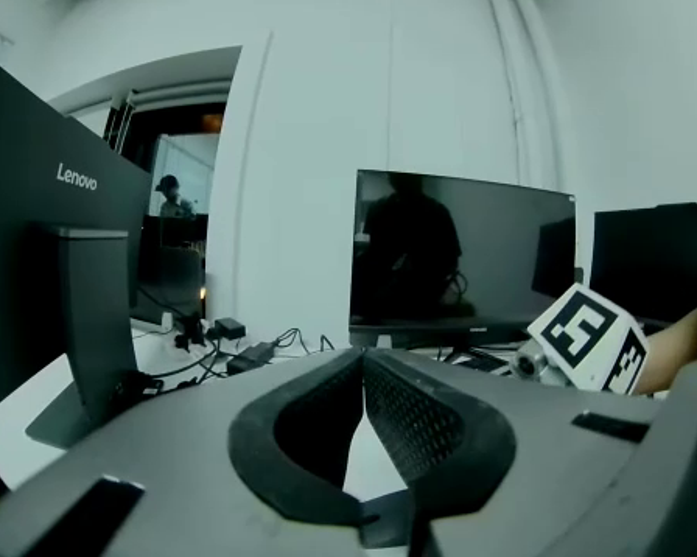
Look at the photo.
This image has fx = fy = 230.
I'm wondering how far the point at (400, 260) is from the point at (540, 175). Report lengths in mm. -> 617 mm.
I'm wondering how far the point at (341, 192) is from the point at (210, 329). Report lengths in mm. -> 545 mm.
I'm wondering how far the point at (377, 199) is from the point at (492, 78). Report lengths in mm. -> 825 mm.
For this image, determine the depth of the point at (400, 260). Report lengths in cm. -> 50 cm.
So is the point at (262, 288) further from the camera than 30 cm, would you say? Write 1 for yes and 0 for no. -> 1
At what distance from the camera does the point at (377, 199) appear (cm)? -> 49 cm.
